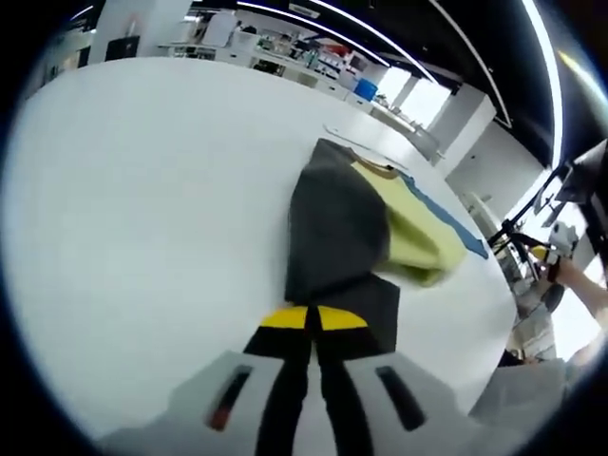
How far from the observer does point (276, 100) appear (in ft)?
1.478

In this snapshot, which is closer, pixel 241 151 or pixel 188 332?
pixel 188 332

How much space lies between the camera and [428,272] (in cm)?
22.6

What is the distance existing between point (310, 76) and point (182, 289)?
2.663 metres

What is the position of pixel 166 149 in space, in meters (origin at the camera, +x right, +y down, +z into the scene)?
(-0.170, -0.086, 0.177)

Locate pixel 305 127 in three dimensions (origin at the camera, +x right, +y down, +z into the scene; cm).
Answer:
(-1.3, -19.7, 38.2)

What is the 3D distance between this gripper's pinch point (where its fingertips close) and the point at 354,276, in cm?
4.6

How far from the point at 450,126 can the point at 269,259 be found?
4.730 m

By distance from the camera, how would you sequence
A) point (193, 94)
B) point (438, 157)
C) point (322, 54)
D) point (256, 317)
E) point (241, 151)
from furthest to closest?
point (322, 54)
point (438, 157)
point (193, 94)
point (241, 151)
point (256, 317)

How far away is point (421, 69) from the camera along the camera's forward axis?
3.800 m

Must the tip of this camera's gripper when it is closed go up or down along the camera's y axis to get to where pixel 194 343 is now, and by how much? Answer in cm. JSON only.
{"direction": "down", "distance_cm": 2.5}

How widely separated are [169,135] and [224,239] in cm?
17.5

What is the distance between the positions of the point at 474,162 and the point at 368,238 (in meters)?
5.386

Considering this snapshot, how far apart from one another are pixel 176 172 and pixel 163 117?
14.6 cm

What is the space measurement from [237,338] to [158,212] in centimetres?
12.2

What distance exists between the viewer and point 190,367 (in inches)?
3.16

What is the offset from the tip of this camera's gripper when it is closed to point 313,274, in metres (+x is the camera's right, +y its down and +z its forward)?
(0.003, -0.015, 0.012)

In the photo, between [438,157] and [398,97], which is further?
[398,97]

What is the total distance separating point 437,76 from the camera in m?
3.617

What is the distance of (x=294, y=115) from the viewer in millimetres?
411

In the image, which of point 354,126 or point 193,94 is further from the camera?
point 354,126

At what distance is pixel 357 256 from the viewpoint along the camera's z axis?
16.1cm

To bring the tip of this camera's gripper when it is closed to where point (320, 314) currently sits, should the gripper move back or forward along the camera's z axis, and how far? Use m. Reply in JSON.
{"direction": "back", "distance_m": 0.024}

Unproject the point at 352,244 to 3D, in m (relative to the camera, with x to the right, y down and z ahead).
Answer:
(0.035, 0.018, 0.166)

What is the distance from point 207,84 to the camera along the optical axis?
36.5 centimetres

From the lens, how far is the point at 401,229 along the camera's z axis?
22.0 cm

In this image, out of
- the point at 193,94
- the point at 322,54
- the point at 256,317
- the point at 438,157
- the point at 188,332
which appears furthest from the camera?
the point at 322,54
